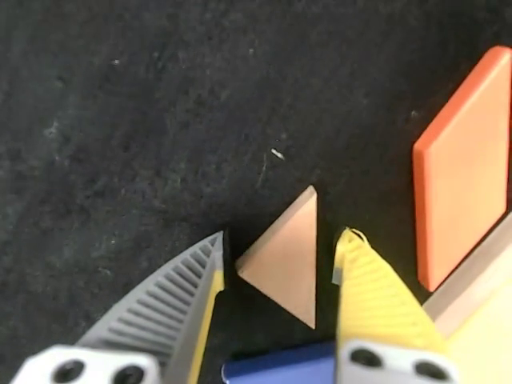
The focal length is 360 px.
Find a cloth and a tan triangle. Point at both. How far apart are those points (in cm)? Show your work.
Cloth: at (144, 121), depth: about 10.3 cm
Tan triangle: at (282, 259), depth: about 11.5 cm
Gap across the image: about 5.8 cm
Depth gap = 11.5 - 10.3 = 1.2 cm
Straight-line distance = sqrt(gap across the image^2 + depth gap^2) = sqrt(5.8^2 + 1.2^2) = 5.9 cm
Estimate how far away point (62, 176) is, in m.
0.106
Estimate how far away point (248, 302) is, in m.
0.124
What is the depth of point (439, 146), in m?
0.104
